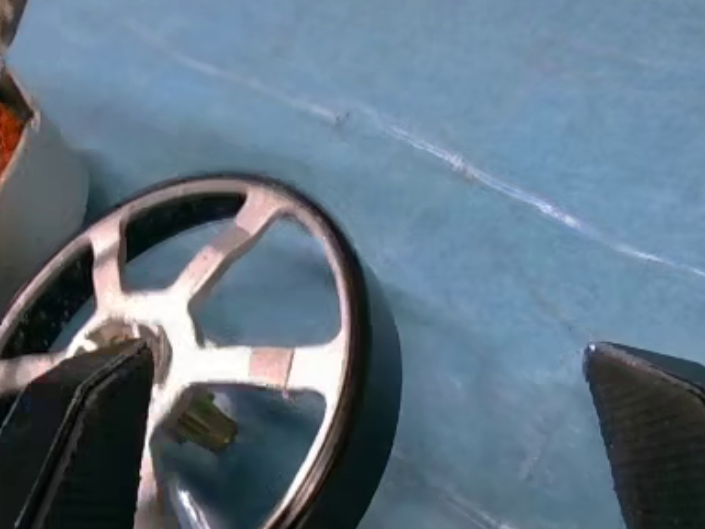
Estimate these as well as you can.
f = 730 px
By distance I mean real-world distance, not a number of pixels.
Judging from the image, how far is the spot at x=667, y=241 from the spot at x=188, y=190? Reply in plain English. Best guess: 91 mm.
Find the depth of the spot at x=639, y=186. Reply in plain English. Close to 151 mm.
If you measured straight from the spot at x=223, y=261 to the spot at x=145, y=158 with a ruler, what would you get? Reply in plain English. Roughly 89 mm.
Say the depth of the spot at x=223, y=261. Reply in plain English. Its depth is about 126 mm.
